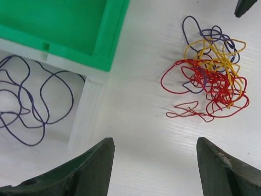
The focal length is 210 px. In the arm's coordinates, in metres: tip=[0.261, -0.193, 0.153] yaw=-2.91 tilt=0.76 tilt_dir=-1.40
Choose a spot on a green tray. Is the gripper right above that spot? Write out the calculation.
Green tray: pixel (71, 24)
Where the gripper would land: (150, 115)
Error right in the image ≈ -0.102 m
Error up in the image ≈ 0.123 m
Image right, in the arm's axes = (cos(yaw), sin(yaw)) = (cos(-2.91), sin(-2.91)) = (-0.973, -0.230)
Image up, in the arm's axes = (-sin(yaw), cos(yaw)) = (0.230, -0.973)
Move = error right × image right + error up × image up = -0.102 × (-0.973, -0.230) + 0.123 × (0.230, -0.973) = (0.128, -0.096) m
New position = tip + move = (0.261, -0.193) + (0.128, -0.096) = (0.389, -0.289) m
Length of the move = √(0.128² + (-0.096)²) = 0.160 m
Lined up (within 0.02 m)? 0.160 ≥ 0.02, so no
